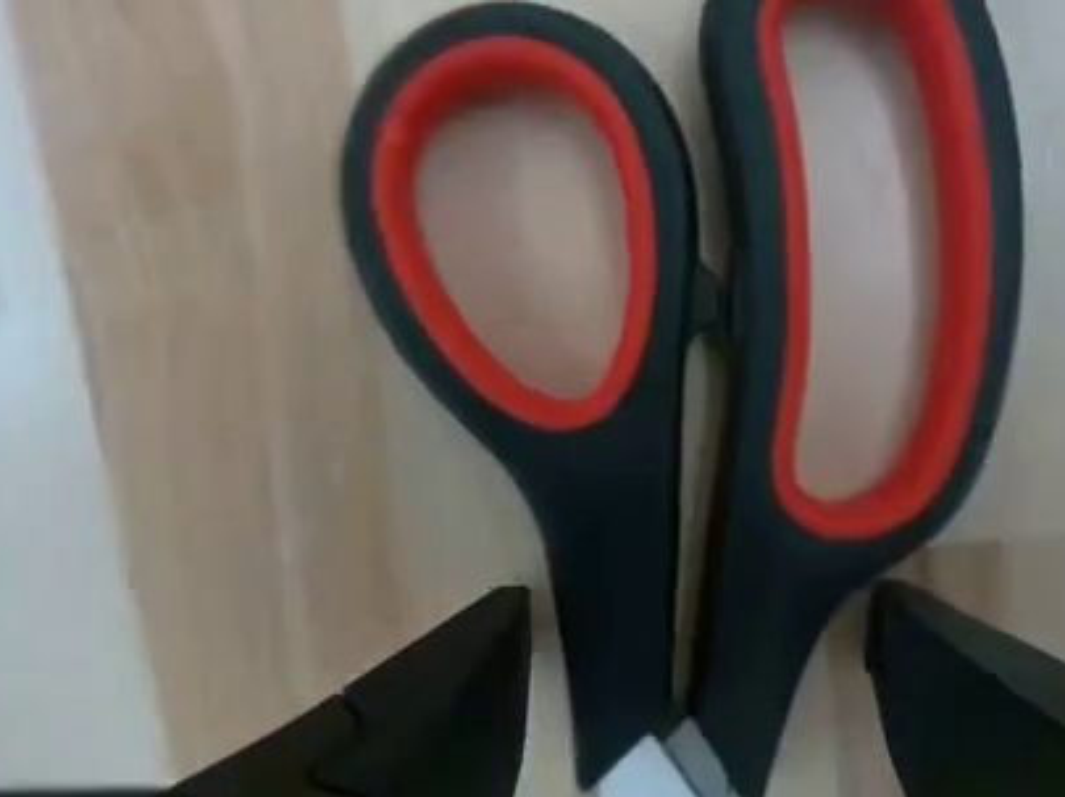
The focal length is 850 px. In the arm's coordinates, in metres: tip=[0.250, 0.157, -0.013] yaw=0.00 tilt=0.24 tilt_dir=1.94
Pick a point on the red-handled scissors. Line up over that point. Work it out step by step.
Red-handled scissors: pixel (669, 395)
Going straight down, the gripper lands at: (709, 620)
Offset right in the image: about -0.005 m
Offset up in the image: about 0.029 m
Image right, in the arm's axes = (cos(yaw), sin(yaw)) = (cos(0.00), sin(0.00)) = (1.000, 0.000)
Image up, in the arm's axes = (-sin(yaw), cos(yaw)) = (0.000, 1.000)
Move = offset right * image right + offset up * image up = -0.005 * (1.000, 0.000) + 0.029 * (0.000, 1.000) = (-0.005, 0.029) m
New position = tip + move = (0.250, 0.157) + (-0.005, 0.029) = (0.245, 0.186) m
Distance to move = sqrt((-0.005)^2 + 0.029^2) = 0.029 m
Lined up already (within 0.02 m)? 0.029 >= 0.02, so no
